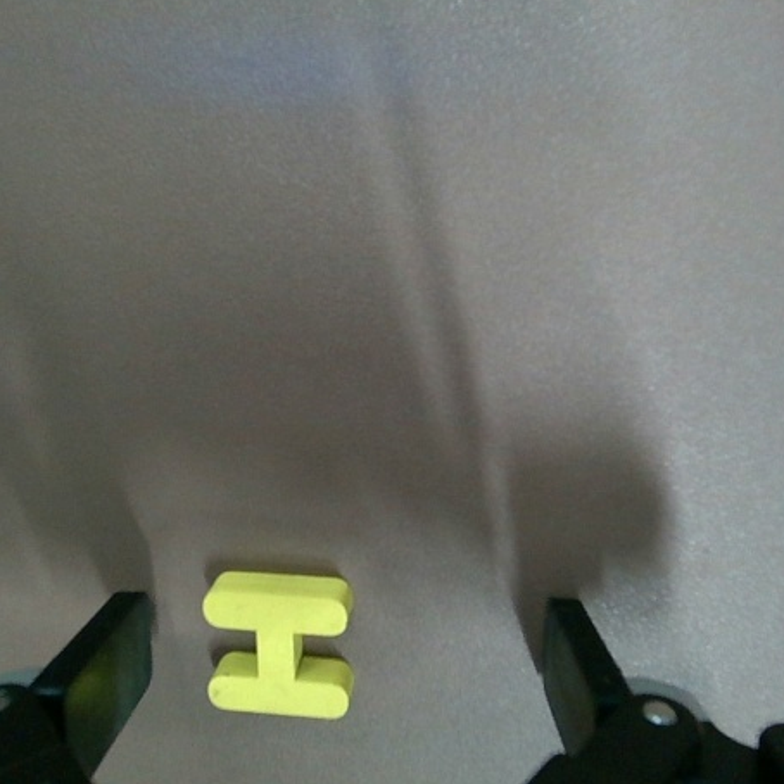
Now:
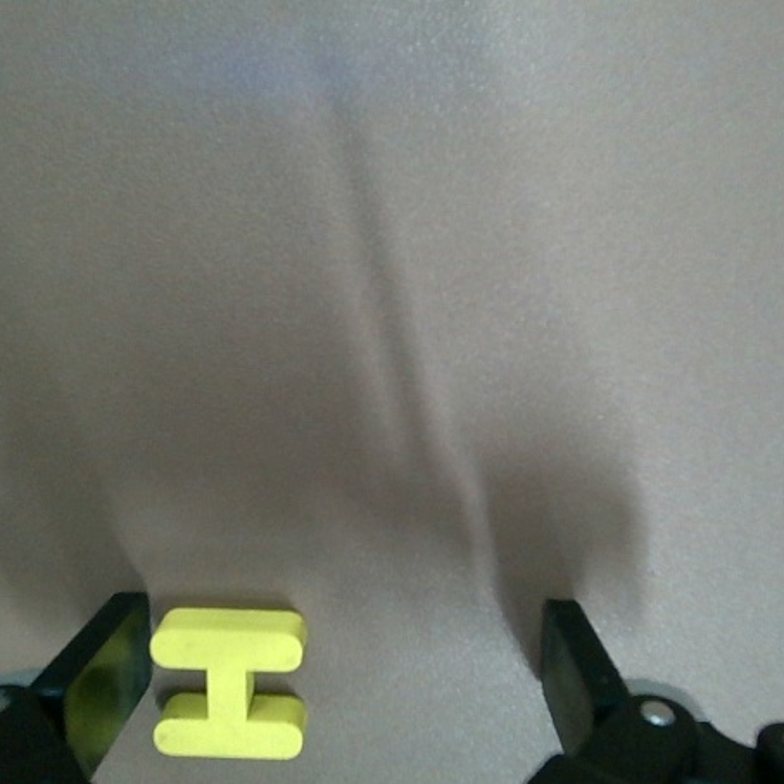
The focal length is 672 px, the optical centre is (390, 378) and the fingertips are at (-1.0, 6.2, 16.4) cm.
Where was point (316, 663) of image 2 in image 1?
[362, 628]
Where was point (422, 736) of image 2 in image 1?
[466, 702]
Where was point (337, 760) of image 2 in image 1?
[384, 722]
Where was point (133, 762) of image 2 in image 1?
[190, 713]
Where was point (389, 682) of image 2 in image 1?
[434, 649]
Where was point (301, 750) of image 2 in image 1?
[347, 711]
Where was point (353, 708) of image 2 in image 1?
[398, 672]
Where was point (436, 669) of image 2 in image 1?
[480, 638]
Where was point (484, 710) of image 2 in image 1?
[529, 680]
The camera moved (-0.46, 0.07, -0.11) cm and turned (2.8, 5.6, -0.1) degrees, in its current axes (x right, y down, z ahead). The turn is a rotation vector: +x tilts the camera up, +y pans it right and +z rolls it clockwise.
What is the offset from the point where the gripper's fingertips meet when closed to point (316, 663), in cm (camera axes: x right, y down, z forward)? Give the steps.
Match in image 1: (362, 628)
Lens distortion: small
Without the rotation = (362, 628) rotated by (-2.8, -5.6, 0.1) degrees = (294, 668)
Parallax in x = 294 - 316 = -22 px
Pixels from centre = 294 - 390 = -96 px
Depth = (focal length × move right - pixels from centre × move ahead) / parallax = (672 × (-0.46) - (-96) × (-0.11)) / (-22) = (-309.12 - 10.56) / (-22) = -319.68 / (-22) = 14.5 cm
Right of the camera = (x - centre x) × depth / focal length = (316 - 390) × 14.5 / 672 = -1.6 cm
Down from the camera = (y - centre y) × depth / focal length = (663 - 378) × 14.5 / 672 = 6.1 cm
Offset = (right, down, depth) - fingertips = (-1.6, 6.1, 14.5) - (-1.0, 6.2, 16.4) = (-0.6, -0.1, -1.9) cm
Is that point where the fingertips would close? yes
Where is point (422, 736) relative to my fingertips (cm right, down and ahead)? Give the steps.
Match in image 1: (466, 702)
Lens distortion: small
Without the rotation = (466, 702) rotated by (-2.8, -5.6, 0.1) degrees = (400, 741)
Parallax in x = 400 - 422 = -22 px
Pixels from centre = 400 - 390 = 10 px
Depth = (focal length × move right - pixels from centre × move ahead) / parallax = (672 × (-0.46) - 10 × (-0.11)) / (-22) = (-309.12 - (-1.1)) / (-22) = -308.02 / (-22) = 14.0 cm
Right of the camera = (x - centre x) × depth / focal length = (422 - 390) × 14.0 / 672 = 0.7 cm
Down from the camera = (y - centre y) × depth / focal length = (736 - 378) × 14.0 / 672 = 7.5 cm
Offset = (right, down, depth) - fingertips = (0.7, 7.5, 14.0) - (-1.0, 6.2, 16.4) = (1.7, 1.3, -2.4) cm
Is that point where the fingertips would close? maybe
